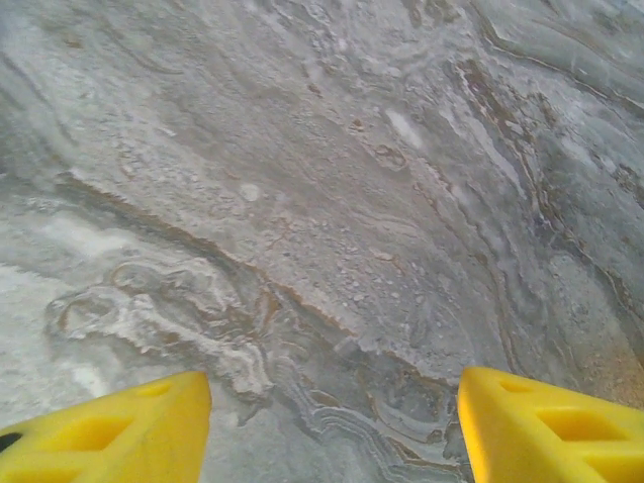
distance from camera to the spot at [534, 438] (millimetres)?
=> 60 millimetres
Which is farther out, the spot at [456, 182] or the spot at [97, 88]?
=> The spot at [456, 182]
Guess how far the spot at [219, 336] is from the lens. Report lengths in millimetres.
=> 192 millimetres
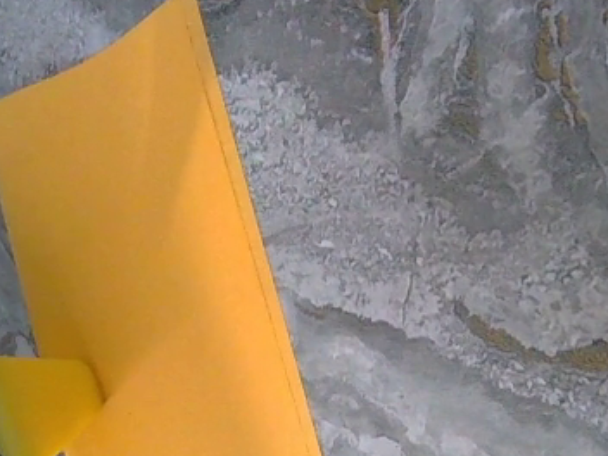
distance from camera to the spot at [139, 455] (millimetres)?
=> 198 millimetres
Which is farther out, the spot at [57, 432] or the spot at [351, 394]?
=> The spot at [57, 432]
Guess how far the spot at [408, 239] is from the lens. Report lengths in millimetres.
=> 133 millimetres
